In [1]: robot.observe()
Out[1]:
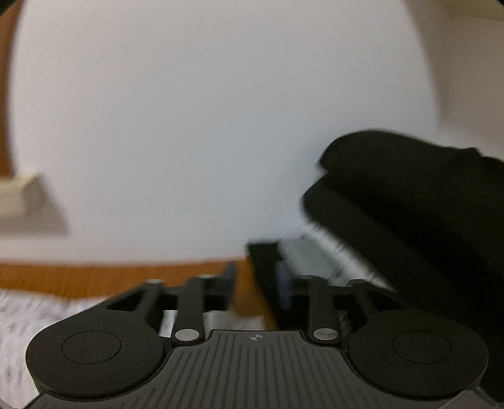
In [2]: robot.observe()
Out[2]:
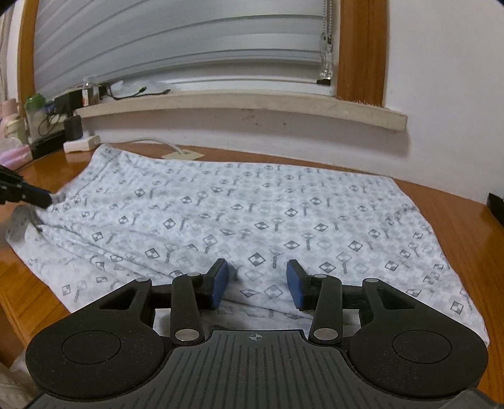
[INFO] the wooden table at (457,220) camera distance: 9.5 inches
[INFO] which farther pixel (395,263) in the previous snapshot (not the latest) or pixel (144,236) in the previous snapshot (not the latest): pixel (144,236) in the previous snapshot (not the latest)
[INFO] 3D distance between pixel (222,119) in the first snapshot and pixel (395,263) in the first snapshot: 7.5 inches
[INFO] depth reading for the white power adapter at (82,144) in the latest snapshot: 18.9 inches
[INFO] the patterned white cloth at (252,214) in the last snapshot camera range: 8.6 inches
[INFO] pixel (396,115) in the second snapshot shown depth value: 11.1 inches
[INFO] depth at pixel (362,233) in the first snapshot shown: 7.6 inches
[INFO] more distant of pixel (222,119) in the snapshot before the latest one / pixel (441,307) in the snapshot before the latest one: pixel (222,119) in the snapshot before the latest one
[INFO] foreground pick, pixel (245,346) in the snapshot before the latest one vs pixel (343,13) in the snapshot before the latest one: pixel (245,346) in the snapshot before the latest one
